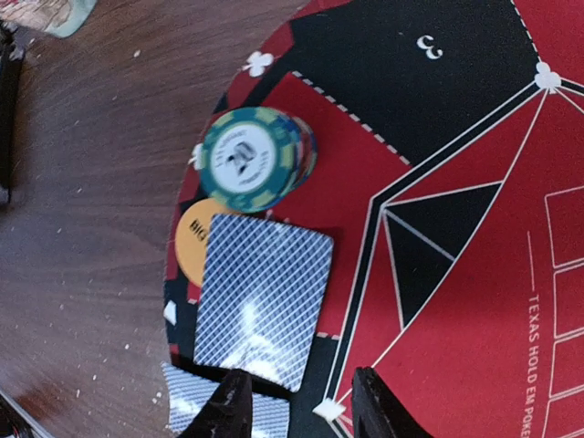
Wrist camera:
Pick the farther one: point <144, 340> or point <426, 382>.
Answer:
point <144, 340>
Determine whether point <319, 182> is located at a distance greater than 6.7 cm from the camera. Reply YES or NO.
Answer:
YES
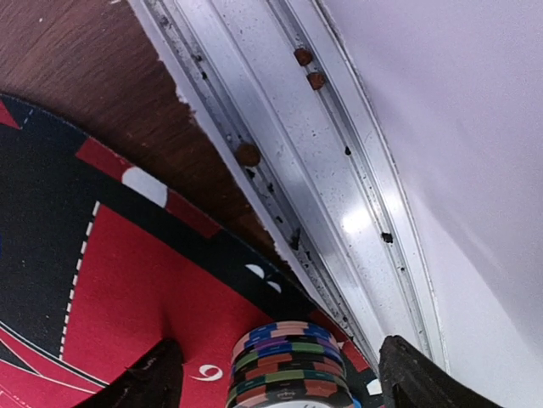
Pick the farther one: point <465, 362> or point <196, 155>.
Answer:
point <465, 362>
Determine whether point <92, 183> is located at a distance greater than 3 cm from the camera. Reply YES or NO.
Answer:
YES
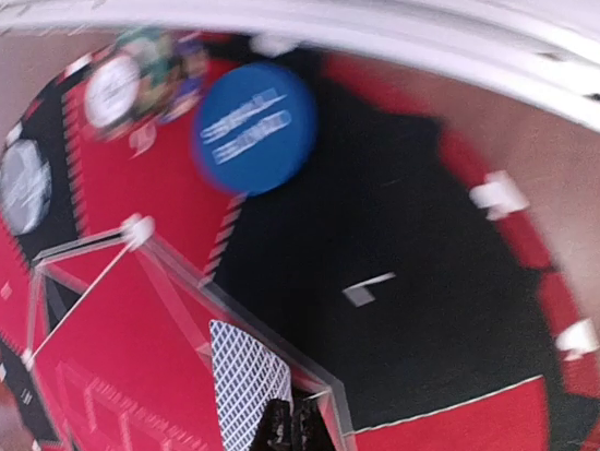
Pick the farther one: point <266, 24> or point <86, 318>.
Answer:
point <86, 318>
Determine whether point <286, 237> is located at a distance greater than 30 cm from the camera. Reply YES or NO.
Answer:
NO
